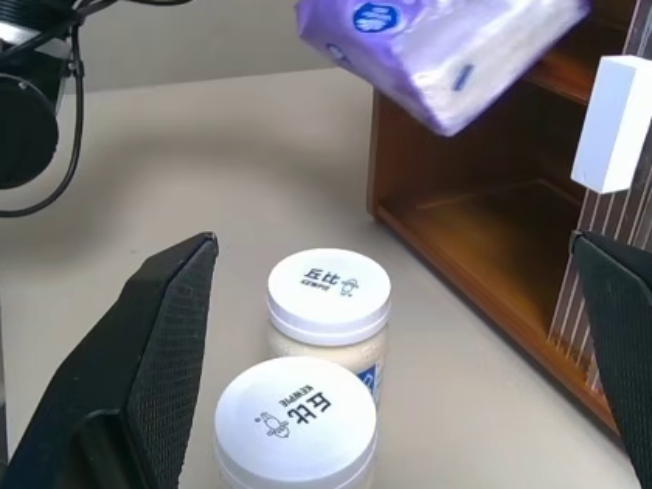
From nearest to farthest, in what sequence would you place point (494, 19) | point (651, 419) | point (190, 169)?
point (651, 419) → point (494, 19) → point (190, 169)

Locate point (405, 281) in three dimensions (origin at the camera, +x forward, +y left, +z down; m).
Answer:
(0.415, -0.054, 0.025)

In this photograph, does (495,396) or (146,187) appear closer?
(495,396)

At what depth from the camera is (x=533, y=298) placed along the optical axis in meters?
0.357

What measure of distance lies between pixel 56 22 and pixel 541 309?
321 millimetres

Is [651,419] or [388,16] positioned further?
[388,16]

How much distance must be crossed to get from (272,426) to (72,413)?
5.26 inches

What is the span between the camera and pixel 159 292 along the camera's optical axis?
0.279 ft

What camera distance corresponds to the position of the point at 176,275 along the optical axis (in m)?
0.090

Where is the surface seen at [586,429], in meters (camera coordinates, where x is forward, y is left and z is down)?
(0.313, -0.134, 0.095)

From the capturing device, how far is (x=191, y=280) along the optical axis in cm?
9.6

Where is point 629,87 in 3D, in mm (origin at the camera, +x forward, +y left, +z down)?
(224, -115, -60)

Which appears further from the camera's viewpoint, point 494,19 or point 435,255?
point 435,255

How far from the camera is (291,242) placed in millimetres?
449

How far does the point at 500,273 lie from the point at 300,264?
0.162 meters

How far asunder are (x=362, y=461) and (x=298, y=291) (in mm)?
84

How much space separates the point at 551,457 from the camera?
30.0 cm

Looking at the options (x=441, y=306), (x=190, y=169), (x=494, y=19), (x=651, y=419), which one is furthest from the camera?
(x=190, y=169)

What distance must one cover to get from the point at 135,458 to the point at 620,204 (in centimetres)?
24.3

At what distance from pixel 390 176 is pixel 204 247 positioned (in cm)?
35.3

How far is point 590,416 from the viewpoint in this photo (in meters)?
0.318

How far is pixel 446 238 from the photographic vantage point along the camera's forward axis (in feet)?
1.358

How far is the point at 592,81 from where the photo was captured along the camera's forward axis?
27.4 centimetres
